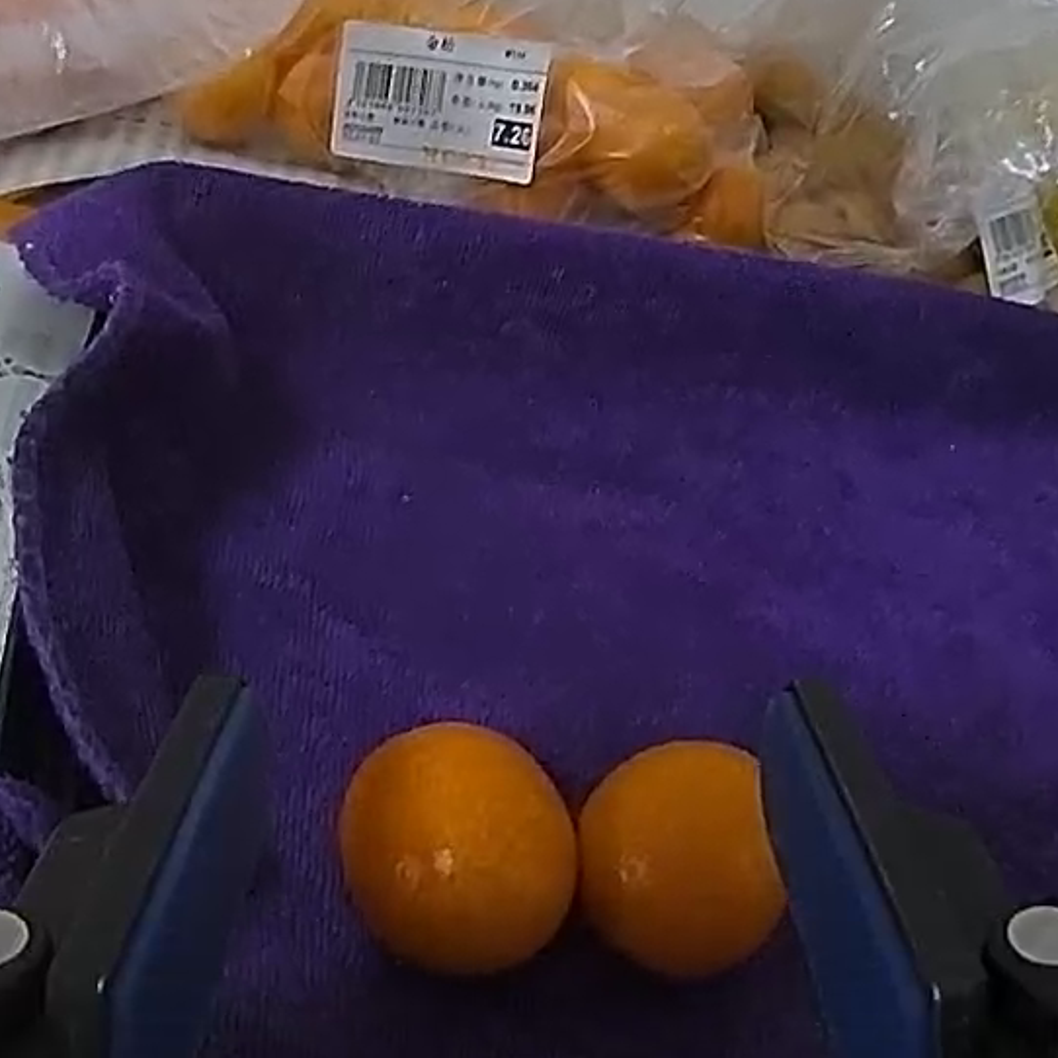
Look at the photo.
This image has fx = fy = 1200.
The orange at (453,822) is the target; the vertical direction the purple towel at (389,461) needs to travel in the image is down.
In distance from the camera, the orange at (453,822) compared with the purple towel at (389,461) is closer.
